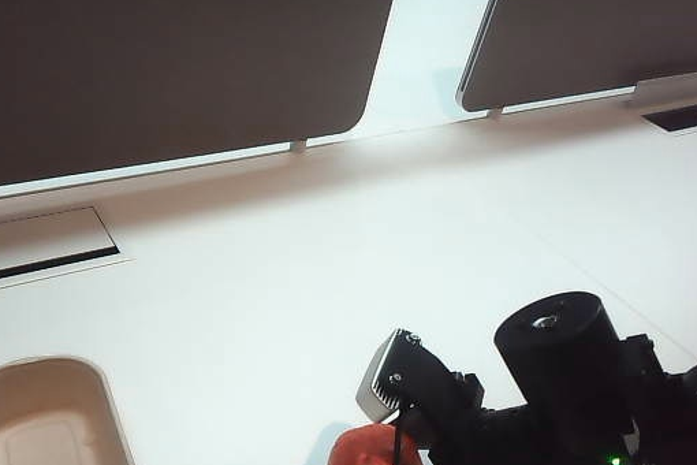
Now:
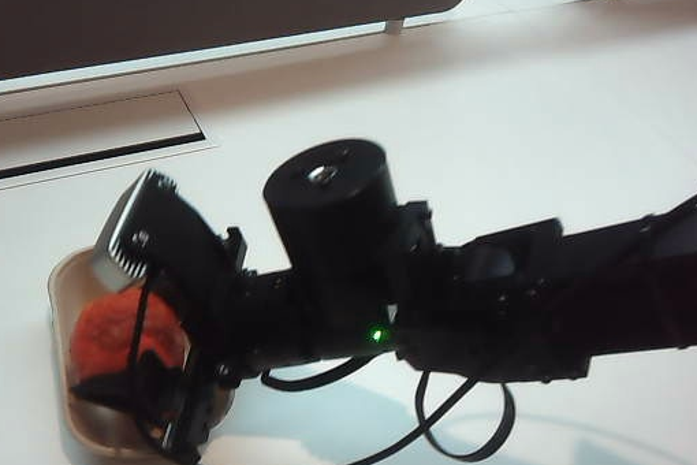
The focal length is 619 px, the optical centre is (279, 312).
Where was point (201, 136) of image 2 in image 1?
[115, 249]
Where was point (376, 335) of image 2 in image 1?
moved
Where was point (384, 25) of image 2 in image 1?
[289, 145]
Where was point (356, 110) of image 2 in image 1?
[266, 222]
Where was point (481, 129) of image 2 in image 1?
[382, 238]
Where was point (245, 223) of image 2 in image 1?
[160, 335]
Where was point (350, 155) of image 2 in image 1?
moved
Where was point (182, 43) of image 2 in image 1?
[96, 163]
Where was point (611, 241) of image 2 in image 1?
moved
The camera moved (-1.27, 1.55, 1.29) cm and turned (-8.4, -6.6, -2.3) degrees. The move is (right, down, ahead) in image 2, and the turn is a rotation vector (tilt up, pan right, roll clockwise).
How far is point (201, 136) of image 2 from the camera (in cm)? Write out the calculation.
Match in image 1: (115, 249)
Lens distortion: small
With the camera's turn undone = (115, 249) rotated by (8.4, 6.6, 2.3) degrees = (191, 153)
Parallax in y = 153 - 136 = 17 px
Pixels from centre = 153 - 312 = -159 px
Depth = (focal length · move down - pixels from centre · move ahead) / parallax = (619 · 1.55 - (-159) · 1.29) / 17 = (959.45 - (-205.11)) / 17 = 1164.56 / 17 = 68.5 cm
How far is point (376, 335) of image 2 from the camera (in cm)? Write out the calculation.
Match in image 1: it moved, so can't triangulate
Depth ≈ 33.2 cm
